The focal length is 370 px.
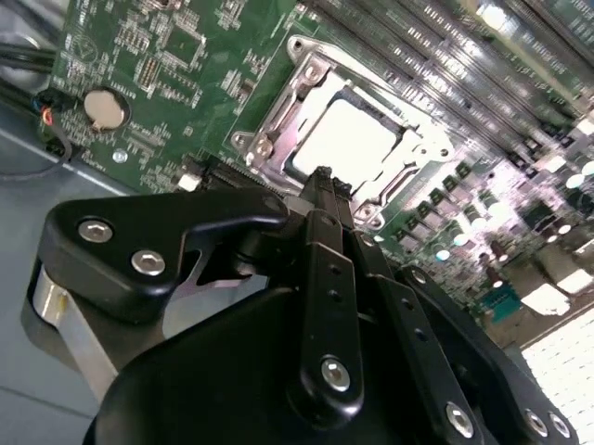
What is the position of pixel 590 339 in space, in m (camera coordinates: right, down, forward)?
(0.161, 0.065, 0.198)

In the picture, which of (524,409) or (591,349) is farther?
(591,349)

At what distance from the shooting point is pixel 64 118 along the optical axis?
195 mm

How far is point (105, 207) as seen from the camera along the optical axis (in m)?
0.08

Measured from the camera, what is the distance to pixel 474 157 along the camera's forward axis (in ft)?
0.65

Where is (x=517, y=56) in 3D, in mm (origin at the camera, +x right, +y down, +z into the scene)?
(102, -75, 167)

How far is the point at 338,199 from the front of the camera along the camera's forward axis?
0.15 metres

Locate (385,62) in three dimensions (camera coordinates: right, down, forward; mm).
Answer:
(42, -74, 171)

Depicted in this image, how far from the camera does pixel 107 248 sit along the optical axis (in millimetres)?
71

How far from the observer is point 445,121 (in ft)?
0.61

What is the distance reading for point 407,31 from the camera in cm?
16.2

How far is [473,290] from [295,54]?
191mm

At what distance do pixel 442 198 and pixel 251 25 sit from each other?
0.439ft

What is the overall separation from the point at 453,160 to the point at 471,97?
0.113 ft

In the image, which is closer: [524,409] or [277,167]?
[524,409]

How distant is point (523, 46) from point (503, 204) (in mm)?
86

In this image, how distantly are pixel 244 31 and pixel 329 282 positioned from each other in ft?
0.44

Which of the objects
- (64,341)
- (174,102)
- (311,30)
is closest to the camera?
(64,341)

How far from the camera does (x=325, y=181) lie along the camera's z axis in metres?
0.15

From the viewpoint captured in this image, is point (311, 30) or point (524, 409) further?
point (311, 30)

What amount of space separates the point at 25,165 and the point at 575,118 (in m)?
0.27

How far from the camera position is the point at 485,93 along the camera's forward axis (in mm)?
176

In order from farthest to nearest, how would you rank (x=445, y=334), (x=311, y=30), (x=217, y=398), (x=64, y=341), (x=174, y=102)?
(x=174, y=102)
(x=311, y=30)
(x=445, y=334)
(x=64, y=341)
(x=217, y=398)
